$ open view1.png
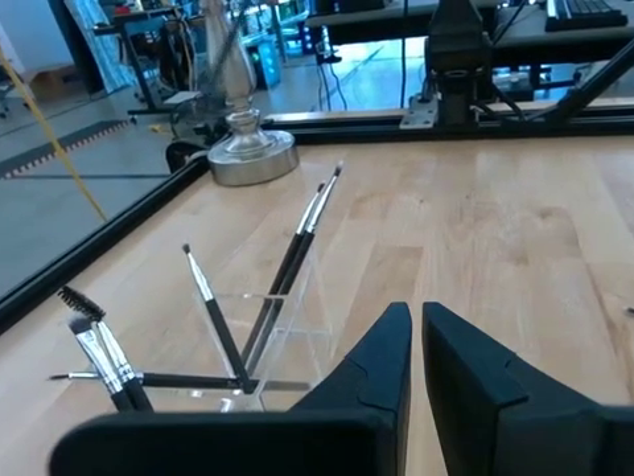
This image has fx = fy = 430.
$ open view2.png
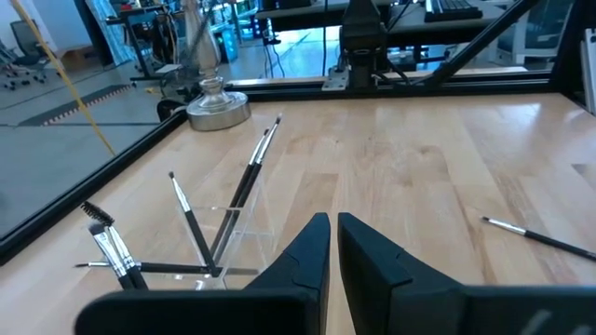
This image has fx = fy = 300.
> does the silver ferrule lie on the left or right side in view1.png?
left
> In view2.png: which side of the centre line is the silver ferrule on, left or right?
left
